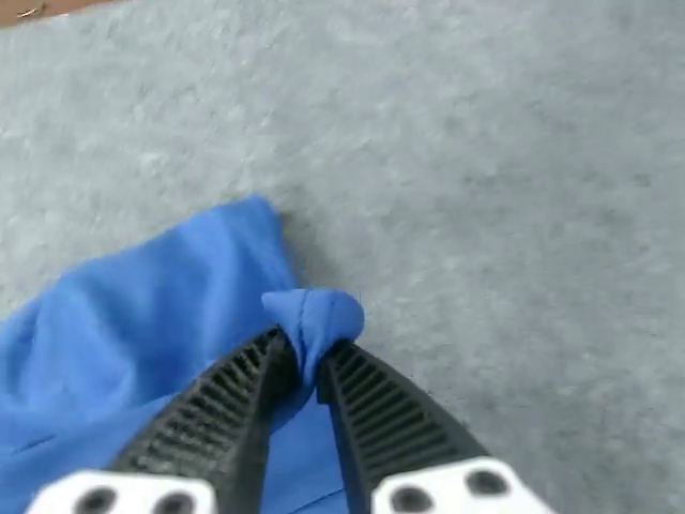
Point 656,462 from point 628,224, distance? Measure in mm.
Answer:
110 millimetres
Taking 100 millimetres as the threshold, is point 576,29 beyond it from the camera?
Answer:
yes
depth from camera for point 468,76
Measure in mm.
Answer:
255 millimetres
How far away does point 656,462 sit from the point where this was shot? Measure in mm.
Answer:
222 millimetres
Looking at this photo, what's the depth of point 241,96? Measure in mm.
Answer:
278 millimetres
